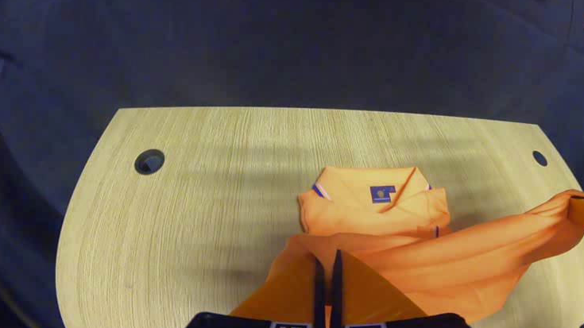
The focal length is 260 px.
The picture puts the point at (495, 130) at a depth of 18.7 in.
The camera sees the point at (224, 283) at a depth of 10.9 in.
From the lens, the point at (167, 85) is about 16.8 in away.
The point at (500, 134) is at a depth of 18.3 in.
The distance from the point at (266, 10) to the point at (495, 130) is 23.2 in.
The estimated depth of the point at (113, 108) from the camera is 18.2 in.
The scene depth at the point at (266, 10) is 12.0 in.
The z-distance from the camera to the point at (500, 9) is 8.6 in.
